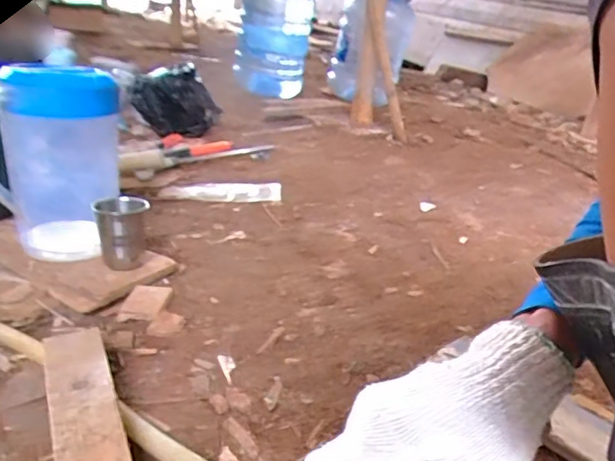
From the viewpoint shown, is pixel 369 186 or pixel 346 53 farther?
pixel 346 53

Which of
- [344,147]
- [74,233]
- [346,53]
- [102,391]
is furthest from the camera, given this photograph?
[346,53]

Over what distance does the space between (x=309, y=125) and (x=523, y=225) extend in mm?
752

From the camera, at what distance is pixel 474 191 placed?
1.128m

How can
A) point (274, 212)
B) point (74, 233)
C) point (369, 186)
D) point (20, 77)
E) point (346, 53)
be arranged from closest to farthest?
point (20, 77)
point (74, 233)
point (274, 212)
point (369, 186)
point (346, 53)

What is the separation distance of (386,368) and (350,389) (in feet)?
0.202

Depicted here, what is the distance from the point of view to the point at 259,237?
2.962ft

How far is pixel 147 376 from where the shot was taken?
0.586m

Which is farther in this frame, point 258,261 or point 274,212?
point 274,212

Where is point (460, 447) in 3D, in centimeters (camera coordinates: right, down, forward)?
(7.7, 10.9, 26.1)

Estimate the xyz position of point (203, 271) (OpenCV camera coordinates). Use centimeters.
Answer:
(-15.7, 6.2, 79.5)

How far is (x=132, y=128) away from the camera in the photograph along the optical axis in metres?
1.616

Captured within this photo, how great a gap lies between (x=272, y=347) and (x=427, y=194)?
59.6 centimetres

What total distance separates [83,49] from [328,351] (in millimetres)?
2391

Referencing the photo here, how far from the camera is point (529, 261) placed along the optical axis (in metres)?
0.872

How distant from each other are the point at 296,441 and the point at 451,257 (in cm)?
46.1

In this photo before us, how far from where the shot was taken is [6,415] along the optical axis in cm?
53.1

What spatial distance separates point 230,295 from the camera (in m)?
0.738

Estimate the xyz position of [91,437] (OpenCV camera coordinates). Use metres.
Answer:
(-0.177, 0.170, 0.434)

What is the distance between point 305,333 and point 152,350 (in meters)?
0.186

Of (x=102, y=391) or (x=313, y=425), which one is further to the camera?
(x=313, y=425)

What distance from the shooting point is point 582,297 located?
0.256 metres

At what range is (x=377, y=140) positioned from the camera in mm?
1431
